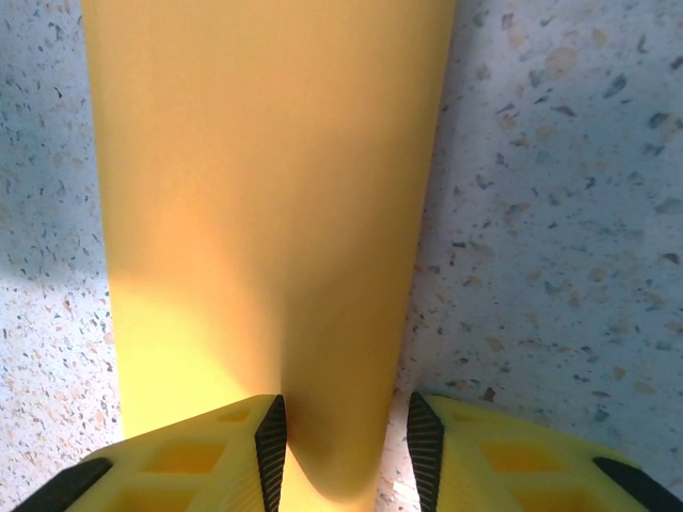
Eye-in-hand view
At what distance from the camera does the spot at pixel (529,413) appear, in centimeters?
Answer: about 8.2 centimeters
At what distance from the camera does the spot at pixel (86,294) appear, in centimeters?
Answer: about 13.3 centimeters
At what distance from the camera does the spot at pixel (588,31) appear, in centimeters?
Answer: about 6.3 centimeters
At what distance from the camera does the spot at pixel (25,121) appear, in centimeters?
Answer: about 12.4 centimeters
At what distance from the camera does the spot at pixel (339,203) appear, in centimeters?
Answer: about 8.3 centimeters
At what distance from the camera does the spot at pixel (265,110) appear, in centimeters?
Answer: about 8.6 centimeters
